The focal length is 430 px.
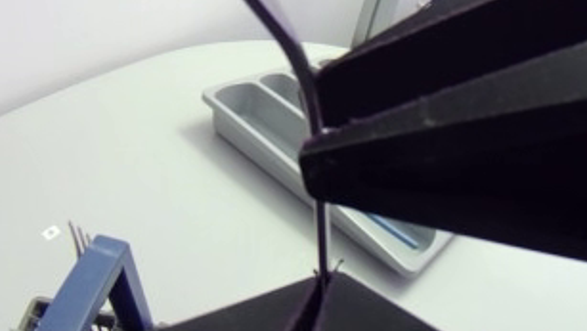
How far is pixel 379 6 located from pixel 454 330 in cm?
72.0

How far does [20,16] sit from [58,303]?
55.9cm

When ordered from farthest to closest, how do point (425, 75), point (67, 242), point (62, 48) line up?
1. point (62, 48)
2. point (67, 242)
3. point (425, 75)

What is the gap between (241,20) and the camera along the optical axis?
3.046 feet

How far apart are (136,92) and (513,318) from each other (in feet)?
2.029

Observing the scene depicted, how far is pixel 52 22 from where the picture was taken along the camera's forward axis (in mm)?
569

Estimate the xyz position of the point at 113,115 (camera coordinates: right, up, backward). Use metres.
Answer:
(-0.264, 0.072, -0.595)

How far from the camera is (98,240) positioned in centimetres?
17.4

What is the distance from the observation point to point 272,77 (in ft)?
2.118

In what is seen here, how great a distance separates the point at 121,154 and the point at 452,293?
17.24 inches

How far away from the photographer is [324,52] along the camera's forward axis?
903 mm

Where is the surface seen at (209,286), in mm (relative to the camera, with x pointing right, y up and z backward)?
(-84, -117, -407)

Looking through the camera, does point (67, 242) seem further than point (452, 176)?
Yes

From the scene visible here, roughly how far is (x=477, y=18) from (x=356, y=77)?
0.106 ft

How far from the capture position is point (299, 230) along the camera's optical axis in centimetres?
48.7

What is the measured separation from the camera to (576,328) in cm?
42.0

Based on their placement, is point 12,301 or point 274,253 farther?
point 274,253

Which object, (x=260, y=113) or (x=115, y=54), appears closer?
(x=260, y=113)

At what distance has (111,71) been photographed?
69.0 cm

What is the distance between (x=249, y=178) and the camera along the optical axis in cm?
54.1

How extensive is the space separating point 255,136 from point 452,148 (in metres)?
0.466

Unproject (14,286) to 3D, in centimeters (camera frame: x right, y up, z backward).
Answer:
(-28.0, -11.6, -35.4)

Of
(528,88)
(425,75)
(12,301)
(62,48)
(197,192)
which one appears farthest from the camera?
(62,48)
